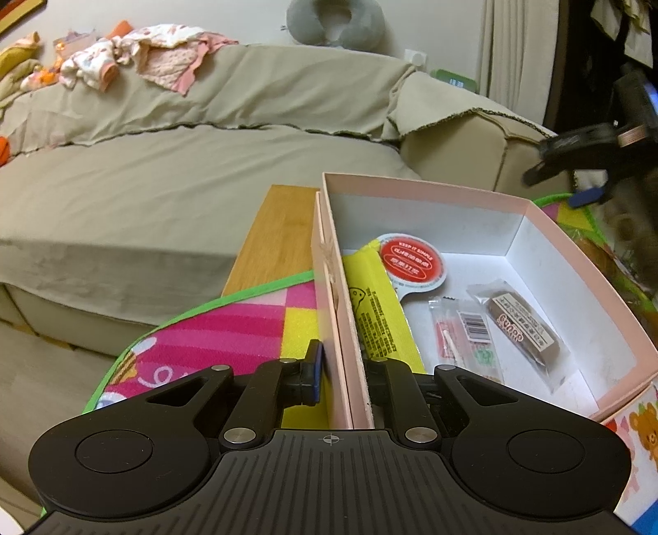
Q1. Give me the range from the camera to point (494,120).
A1. 13.8 inches

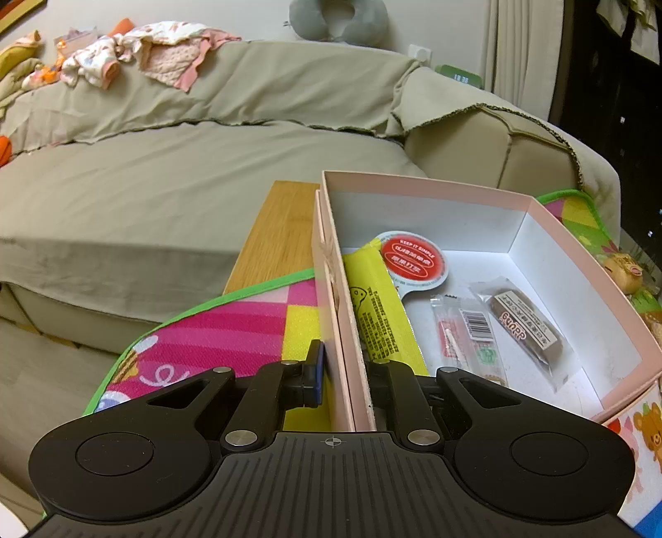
Q2. Give me the range from the camera to point (355,211).
A2. 8.9 inches

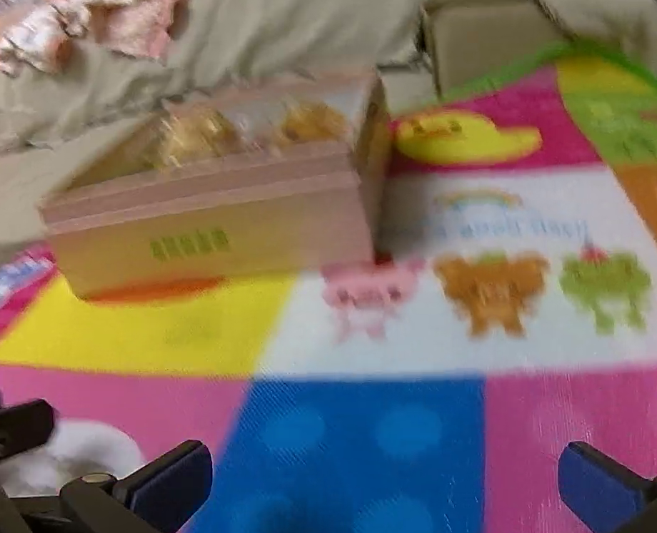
Q3. Give me the range from the camera to point (321,190).
A3. 10.3 inches

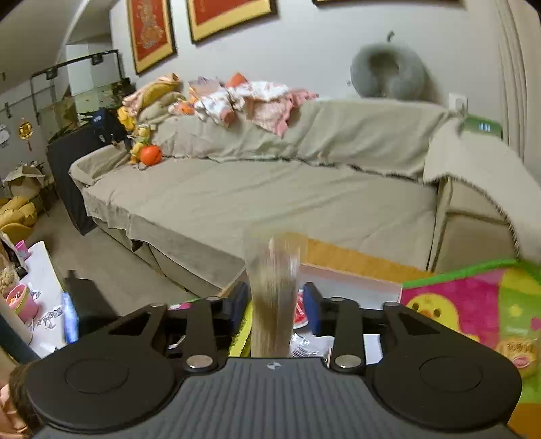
Q4. Give me the range from the camera to point (244,115).
A4. 45.5 inches

